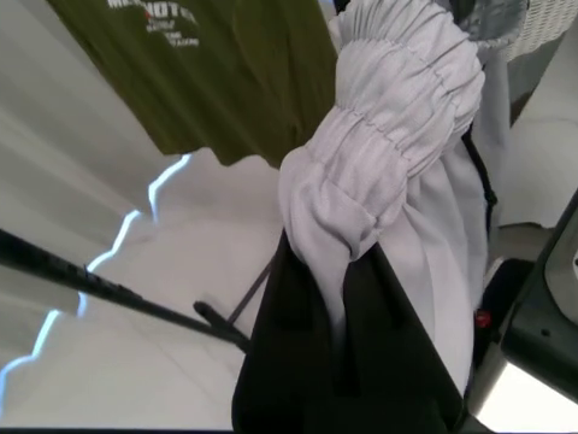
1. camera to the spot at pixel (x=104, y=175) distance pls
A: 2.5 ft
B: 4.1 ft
B
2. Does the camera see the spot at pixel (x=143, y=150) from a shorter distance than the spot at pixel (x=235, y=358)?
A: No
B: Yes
A
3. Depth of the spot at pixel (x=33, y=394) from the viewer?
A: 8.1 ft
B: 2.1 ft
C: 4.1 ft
C
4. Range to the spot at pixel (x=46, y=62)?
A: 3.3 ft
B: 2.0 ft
A
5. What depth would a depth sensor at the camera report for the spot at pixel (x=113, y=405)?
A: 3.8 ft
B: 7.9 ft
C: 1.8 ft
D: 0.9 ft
A
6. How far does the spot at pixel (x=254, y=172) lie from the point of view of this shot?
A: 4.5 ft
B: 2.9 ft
A
